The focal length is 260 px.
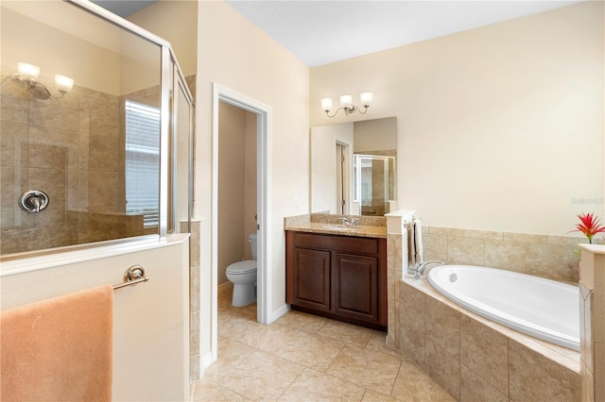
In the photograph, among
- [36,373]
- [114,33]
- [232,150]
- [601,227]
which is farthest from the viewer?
[232,150]

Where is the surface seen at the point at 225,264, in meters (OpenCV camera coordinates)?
(-1.02, 0.84, 3.42)

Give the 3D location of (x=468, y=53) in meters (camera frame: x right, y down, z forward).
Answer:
(1.52, -1.35, 2.38)

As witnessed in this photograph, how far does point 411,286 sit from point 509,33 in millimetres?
2302

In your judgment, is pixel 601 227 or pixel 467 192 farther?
pixel 467 192

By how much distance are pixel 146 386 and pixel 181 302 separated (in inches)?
13.8

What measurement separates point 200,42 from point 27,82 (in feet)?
3.78

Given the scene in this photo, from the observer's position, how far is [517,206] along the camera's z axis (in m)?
2.20

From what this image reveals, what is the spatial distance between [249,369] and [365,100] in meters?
2.62

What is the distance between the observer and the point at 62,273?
87cm

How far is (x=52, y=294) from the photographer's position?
847mm

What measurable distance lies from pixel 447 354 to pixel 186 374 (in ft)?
5.01

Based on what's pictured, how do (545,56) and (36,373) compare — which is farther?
(545,56)

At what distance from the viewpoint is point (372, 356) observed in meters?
2.00

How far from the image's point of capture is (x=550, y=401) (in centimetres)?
110

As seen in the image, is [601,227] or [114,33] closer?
[114,33]

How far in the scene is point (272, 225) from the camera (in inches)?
100

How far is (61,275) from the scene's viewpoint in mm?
872

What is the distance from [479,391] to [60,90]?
328 cm

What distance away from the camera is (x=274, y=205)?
2.57 metres

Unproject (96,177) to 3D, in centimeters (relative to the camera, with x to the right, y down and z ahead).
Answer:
(-148, -17, 187)

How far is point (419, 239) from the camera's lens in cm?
221

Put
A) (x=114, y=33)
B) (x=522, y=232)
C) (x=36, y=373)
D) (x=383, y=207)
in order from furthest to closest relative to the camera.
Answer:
1. (x=383, y=207)
2. (x=522, y=232)
3. (x=114, y=33)
4. (x=36, y=373)
